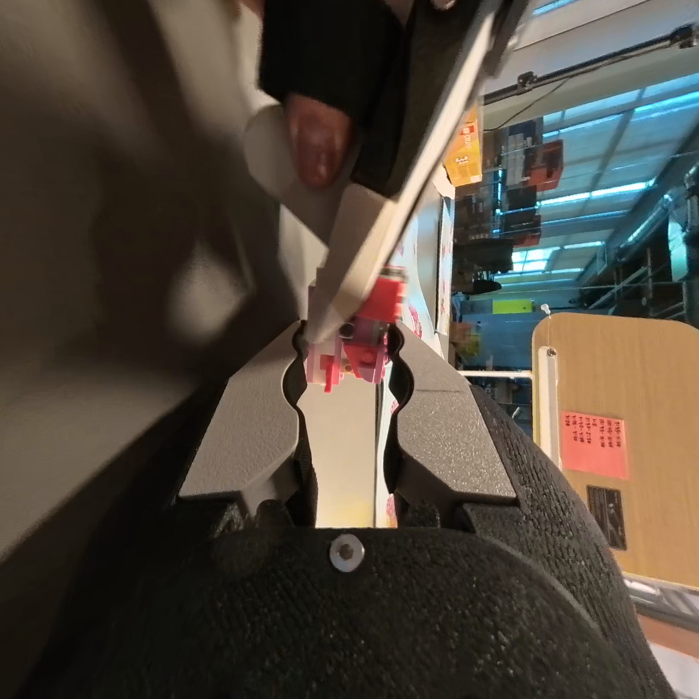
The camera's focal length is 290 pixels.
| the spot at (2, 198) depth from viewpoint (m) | 0.061 |
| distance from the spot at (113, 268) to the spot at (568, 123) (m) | 5.092 |
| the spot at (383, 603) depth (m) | 0.044 |
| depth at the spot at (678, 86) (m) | 2.979 |
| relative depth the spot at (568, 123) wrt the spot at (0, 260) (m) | 3.433 |
